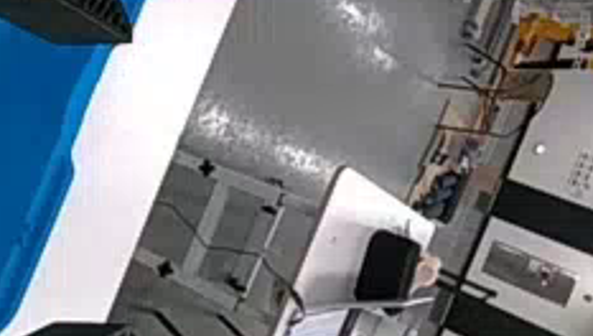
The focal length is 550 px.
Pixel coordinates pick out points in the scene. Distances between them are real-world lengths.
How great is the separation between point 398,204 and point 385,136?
2.034 m

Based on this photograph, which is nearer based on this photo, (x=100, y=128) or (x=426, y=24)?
(x=100, y=128)

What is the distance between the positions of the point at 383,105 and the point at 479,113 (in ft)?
8.324

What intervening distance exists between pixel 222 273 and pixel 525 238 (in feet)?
24.201

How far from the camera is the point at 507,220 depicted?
28.447 ft

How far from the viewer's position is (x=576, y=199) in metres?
8.272

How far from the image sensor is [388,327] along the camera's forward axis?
1.555 meters

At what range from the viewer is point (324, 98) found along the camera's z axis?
2.631 m

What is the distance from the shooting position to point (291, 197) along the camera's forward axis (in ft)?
4.266

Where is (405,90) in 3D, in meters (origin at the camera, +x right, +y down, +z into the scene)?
(0.717, -0.505, 3.568)

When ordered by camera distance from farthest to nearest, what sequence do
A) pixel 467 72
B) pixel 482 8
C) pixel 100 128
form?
pixel 467 72
pixel 482 8
pixel 100 128

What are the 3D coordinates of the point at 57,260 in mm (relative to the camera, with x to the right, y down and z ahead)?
(-201, 79, 472)

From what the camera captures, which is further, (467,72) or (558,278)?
(558,278)

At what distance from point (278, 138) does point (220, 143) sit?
410mm

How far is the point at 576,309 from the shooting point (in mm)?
8146

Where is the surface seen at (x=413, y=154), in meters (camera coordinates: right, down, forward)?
(0.924, -0.109, 4.289)

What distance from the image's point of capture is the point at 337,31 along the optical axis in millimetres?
2499

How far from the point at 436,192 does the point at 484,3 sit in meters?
1.842

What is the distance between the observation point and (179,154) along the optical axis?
142.7 centimetres

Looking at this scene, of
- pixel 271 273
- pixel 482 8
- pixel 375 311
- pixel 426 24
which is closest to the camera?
pixel 375 311

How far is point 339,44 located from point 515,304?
24.058 ft

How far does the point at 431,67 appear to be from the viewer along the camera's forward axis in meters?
3.888

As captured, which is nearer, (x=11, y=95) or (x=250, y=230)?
(x=11, y=95)
